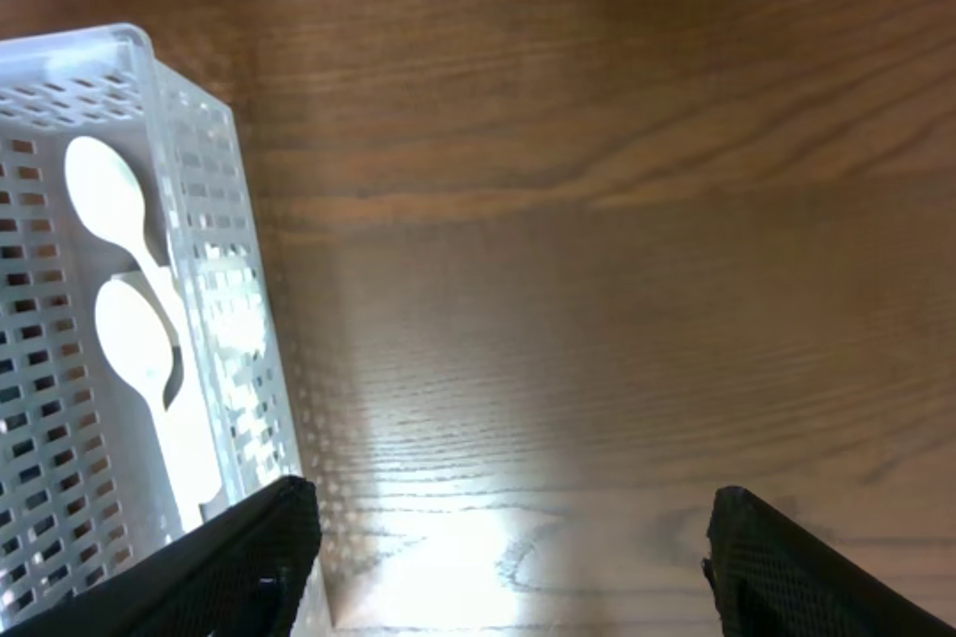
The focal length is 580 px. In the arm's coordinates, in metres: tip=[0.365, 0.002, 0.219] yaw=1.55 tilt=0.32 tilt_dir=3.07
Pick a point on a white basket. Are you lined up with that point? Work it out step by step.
White basket: pixel (57, 469)
Going straight down, the gripper lands at: (504, 335)
Offset right in the picture ≈ -0.230 m
Offset up in the picture ≈ -0.067 m
Picture right, in the arm's axes = (cos(yaw), sin(yaw)) = (cos(1.55), sin(1.55)) = (0.021, 1.000)
Picture up, in the arm's axes = (-sin(yaw), cos(yaw)) = (-1.000, 0.021)
Move = offset right × picture right + offset up × picture up = -0.230 × (0.021, 1.000) + (-0.067) × (-1.000, 0.021) = (0.062, -0.231) m
Target = tip + move = (0.365, 0.002) + (0.062, -0.231) = (0.427, -0.229) m
Length of the move = √(0.062² + (-0.231)²) = 0.239 m
Lined up (within 0.02 m)? 0.239 ≥ 0.02, so no
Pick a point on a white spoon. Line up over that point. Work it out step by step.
White spoon: pixel (128, 324)
Going straight down, the gripper lands at: (504, 335)
Offset right in the picture ≈ -0.204 m
Offset up in the picture ≈ 0.006 m
Picture right, in the arm's axes = (cos(yaw), sin(yaw)) = (cos(1.55), sin(1.55)) = (0.021, 1.000)
Picture up, in the arm's axes = (-sin(yaw), cos(yaw)) = (-1.000, 0.021)
Move = offset right × picture right + offset up × picture up = -0.204 × (0.021, 1.000) + 0.006 × (-1.000, 0.021) = (-0.010, -0.204) m
Target = tip + move = (0.365, 0.002) + (-0.010, -0.204) = (0.355, -0.202) m
Length of the move = √((-0.010)² + (-0.204)²) = 0.204 m
Lined up before moving (within 0.02 m)? 0.204 ≥ 0.02, so no
